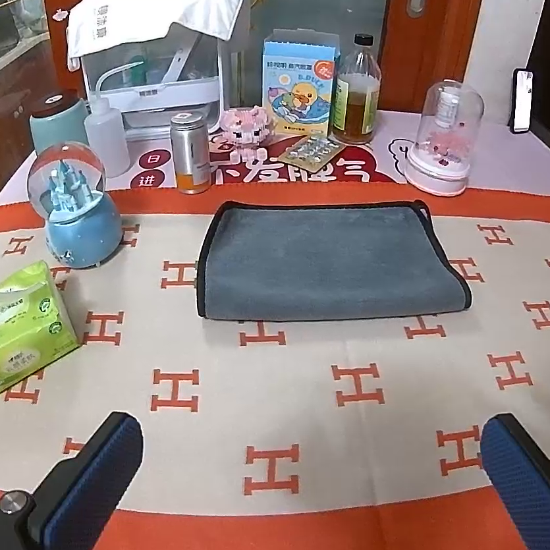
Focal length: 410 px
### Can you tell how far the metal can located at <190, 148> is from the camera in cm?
around 50.5 centimetres

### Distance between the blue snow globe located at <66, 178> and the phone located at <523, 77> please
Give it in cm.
around 92.1 centimetres

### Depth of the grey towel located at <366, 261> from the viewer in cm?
around 47.3 centimetres

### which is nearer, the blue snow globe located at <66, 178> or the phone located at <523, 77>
the blue snow globe

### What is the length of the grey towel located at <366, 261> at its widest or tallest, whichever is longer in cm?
around 29.6 centimetres

